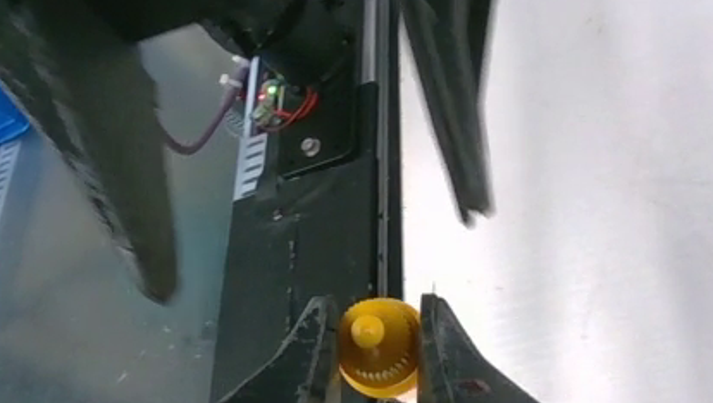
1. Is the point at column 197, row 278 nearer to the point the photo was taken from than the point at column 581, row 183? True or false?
false
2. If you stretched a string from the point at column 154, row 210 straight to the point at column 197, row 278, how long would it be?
Close to 0.410 meters.
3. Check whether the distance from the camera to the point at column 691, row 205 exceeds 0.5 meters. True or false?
false
